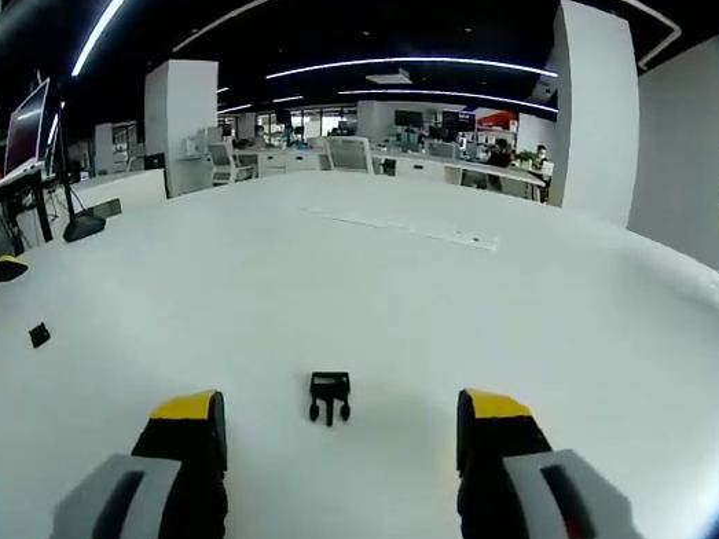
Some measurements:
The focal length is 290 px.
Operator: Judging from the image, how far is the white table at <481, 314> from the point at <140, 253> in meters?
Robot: 0.395
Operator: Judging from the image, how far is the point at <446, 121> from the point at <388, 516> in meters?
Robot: 5.682
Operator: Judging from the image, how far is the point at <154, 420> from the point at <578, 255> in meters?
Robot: 0.540
